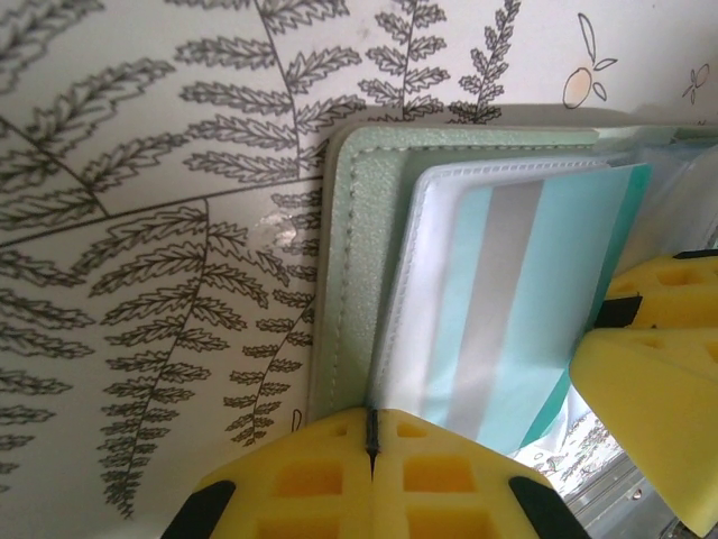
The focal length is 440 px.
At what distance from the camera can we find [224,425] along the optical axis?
0.076 metres

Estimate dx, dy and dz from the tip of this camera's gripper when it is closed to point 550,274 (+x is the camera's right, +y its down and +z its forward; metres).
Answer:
(0.042, -0.033, 0.007)

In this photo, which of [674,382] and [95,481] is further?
[674,382]

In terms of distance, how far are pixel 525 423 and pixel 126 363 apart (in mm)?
117

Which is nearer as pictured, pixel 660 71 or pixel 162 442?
pixel 162 442

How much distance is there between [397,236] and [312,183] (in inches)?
0.70

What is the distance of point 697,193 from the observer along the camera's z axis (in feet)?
0.465

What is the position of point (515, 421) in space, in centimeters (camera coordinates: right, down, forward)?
(4.6, 4.5, 13.0)

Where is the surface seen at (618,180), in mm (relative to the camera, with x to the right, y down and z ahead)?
(59, -21, 100)

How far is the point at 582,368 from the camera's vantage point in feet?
0.368

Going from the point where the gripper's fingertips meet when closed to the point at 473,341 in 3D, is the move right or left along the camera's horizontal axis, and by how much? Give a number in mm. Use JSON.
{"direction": "right", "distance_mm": 23}

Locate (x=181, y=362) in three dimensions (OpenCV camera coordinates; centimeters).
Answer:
(-2.7, 1.4, 6.5)

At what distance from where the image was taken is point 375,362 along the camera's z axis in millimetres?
84

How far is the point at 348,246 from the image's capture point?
6.9cm

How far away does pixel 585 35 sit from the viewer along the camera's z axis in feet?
0.265

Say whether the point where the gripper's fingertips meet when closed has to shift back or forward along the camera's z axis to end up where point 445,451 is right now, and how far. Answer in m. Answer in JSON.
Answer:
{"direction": "back", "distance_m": 0.022}

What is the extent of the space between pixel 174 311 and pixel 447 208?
0.151 feet

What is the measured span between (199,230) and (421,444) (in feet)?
0.163

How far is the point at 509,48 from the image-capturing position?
7.3 centimetres

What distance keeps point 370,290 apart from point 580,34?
0.061 m

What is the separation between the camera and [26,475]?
0.060 metres

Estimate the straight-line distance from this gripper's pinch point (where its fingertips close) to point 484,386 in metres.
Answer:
0.033

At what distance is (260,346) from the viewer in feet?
0.238

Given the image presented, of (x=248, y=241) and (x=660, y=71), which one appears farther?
(x=660, y=71)

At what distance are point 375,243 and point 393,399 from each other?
0.038m
